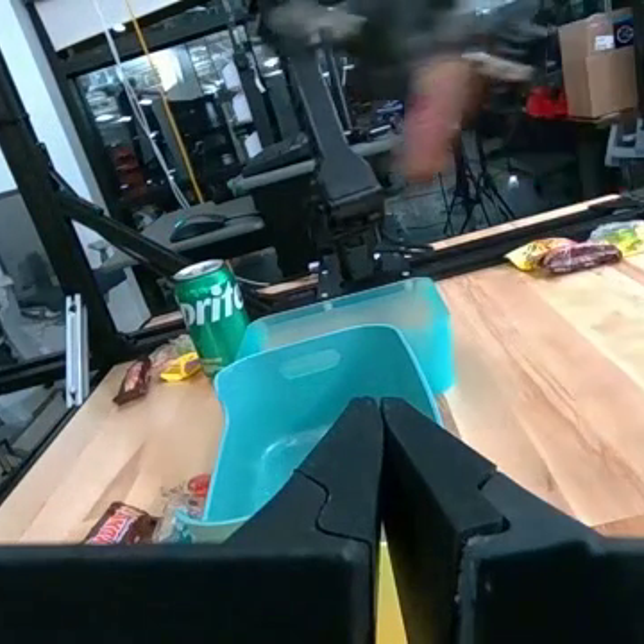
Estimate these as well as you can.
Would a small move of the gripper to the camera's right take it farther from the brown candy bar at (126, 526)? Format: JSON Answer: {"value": "yes"}
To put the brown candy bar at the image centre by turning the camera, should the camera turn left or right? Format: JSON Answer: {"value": "left"}
